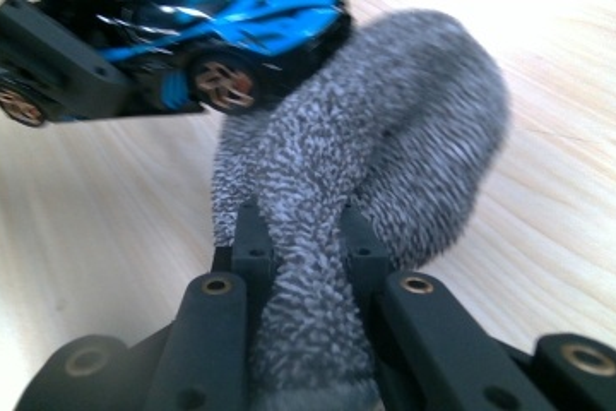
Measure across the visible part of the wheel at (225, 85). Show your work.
Real size ≈ 1.7 cm
Opposite edges: (225, 55), (225, 112)
Apparent size = 112 - 55 = 57 px
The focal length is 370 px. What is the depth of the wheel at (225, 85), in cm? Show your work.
Depth = focal length * real size / apparent size = 370 * 1.7 / 57 = 11.0 cm
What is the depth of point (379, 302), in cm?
7.3
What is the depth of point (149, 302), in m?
0.18
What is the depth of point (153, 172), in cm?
22.3
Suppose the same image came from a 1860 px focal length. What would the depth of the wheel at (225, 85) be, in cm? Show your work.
Depth = focal length * real size / apparent size = 1860 * 1.7 / 57 = 55.5 cm
